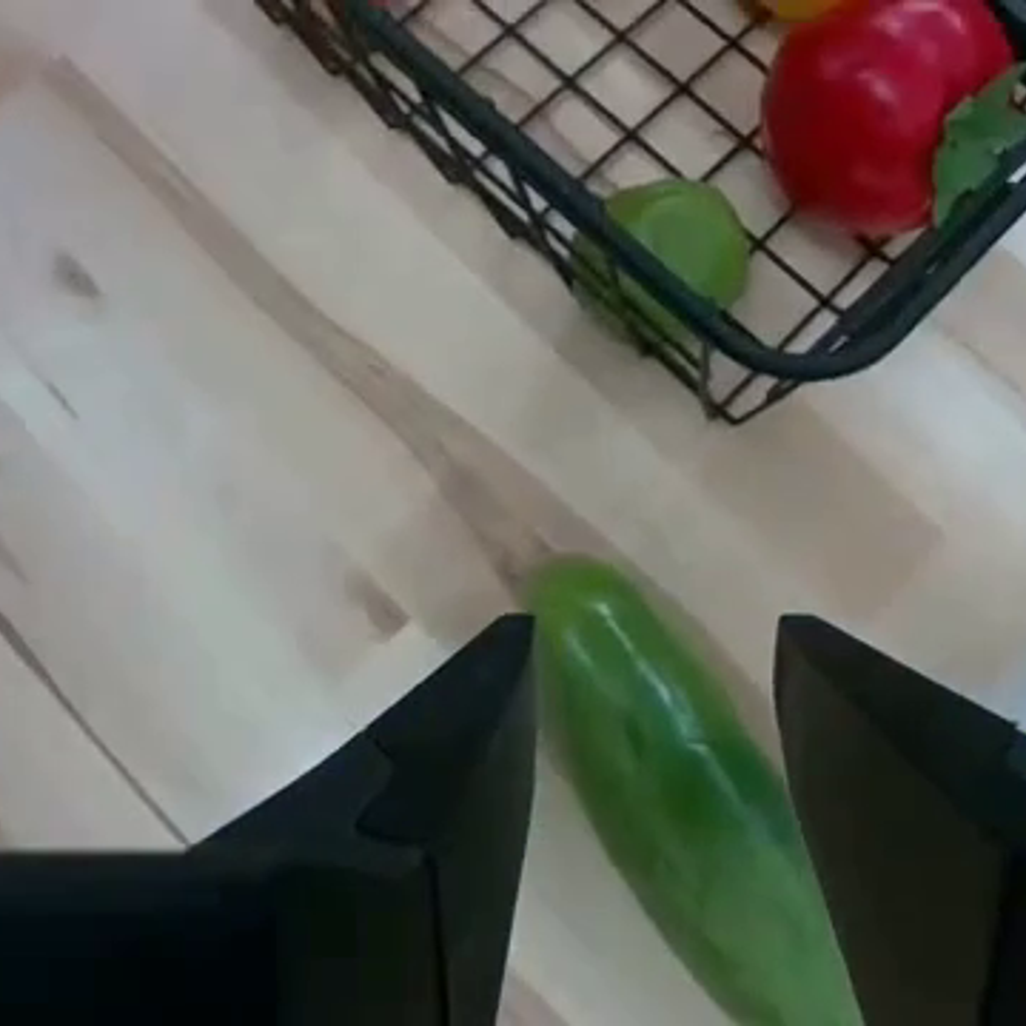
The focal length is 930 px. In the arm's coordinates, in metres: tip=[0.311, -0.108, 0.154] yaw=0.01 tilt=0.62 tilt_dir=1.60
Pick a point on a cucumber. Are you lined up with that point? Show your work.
Cucumber: pixel (668, 785)
Where the gripper would land if it went straight down: (640, 709)
Gap right in the picture ≈ 0.007 m
Gap up in the picture ≈ -0.018 m
Picture right, in the arm's axes = (cos(yaw), sin(yaw)) = (cos(0.01), sin(0.01)) = (1.000, 0.010)
Picture up, in the arm's axes = (-sin(yaw), cos(yaw)) = (-0.010, 1.000)
Move = gap right × picture right + gap up × picture up = 0.007 × (1.000, 0.010) + (-0.018) × (-0.010, 1.000) = (0.007, -0.018) m
Goal = tip + move = (0.311, -0.108) + (0.007, -0.018) = (0.318, -0.126) m
Length of the move = √(0.007² + (-0.018)²) = 0.019 m
Lined up (within 0.02 m)? 0.019 < 0.02, so yes
